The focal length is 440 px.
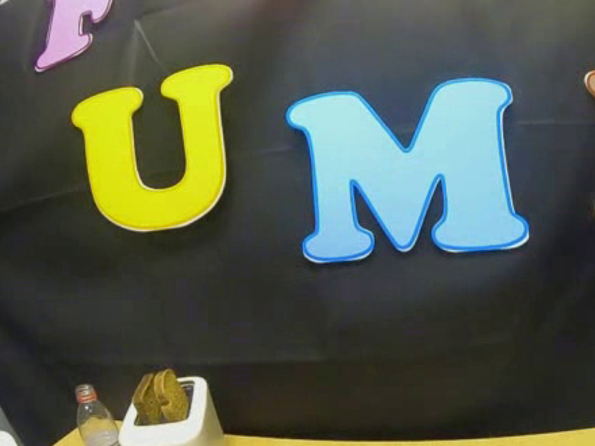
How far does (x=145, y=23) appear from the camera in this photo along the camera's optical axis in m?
0.741

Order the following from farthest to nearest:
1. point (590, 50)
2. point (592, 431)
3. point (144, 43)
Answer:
1. point (144, 43)
2. point (590, 50)
3. point (592, 431)

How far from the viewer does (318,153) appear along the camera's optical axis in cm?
66.6

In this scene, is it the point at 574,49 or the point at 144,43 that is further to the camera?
the point at 144,43

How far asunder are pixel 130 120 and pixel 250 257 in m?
0.364

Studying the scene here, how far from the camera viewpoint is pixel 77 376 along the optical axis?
0.769 metres

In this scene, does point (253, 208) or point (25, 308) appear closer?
point (253, 208)

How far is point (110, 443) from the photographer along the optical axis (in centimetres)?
50.6

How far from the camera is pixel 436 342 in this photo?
2.045 feet

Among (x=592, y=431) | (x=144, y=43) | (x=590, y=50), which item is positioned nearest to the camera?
(x=592, y=431)

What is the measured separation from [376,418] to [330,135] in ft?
1.735

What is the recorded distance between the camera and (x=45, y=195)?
766 mm

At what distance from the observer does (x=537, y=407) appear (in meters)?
0.581

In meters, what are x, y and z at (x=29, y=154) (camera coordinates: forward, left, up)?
(0.770, 0.557, 0.187)

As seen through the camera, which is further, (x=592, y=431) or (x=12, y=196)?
(x=12, y=196)

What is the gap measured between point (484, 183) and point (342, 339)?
0.356 metres

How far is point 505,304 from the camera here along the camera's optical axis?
23.62 inches

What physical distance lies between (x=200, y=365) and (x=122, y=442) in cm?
25.6

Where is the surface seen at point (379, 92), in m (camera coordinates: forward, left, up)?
(0.648, -0.122, 0.237)

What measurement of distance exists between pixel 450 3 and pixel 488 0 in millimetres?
68

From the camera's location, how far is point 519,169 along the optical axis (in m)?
0.597

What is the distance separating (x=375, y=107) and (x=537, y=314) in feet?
1.464

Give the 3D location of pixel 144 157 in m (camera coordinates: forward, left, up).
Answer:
(0.731, 0.271, 0.139)
